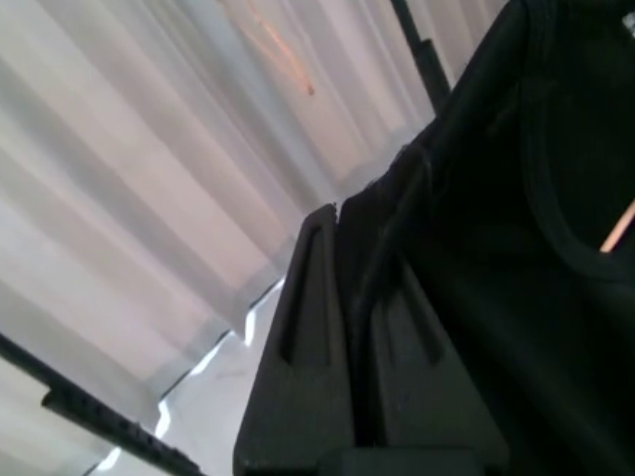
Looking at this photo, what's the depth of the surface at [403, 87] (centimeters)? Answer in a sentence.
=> By my estimate, the surface at [403, 87] is 169 centimeters from the camera.
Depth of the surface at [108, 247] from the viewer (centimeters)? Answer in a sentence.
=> By my estimate, the surface at [108, 247] is 130 centimeters from the camera.
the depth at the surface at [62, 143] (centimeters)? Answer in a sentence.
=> From the viewpoint of this photo, the surface at [62, 143] is 112 centimeters away.
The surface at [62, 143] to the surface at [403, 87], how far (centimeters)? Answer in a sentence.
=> The 3D distance between the surface at [62, 143] and the surface at [403, 87] comes to 114 centimeters.
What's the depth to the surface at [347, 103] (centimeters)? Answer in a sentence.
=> Measured from the camera, the surface at [347, 103] is 160 centimeters away.
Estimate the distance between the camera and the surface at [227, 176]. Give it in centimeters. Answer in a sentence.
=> The z-distance from the camera to the surface at [227, 176] is 144 centimeters.
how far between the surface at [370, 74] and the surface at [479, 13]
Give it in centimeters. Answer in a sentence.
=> From the surface at [370, 74] to the surface at [479, 13] it is 59 centimeters.
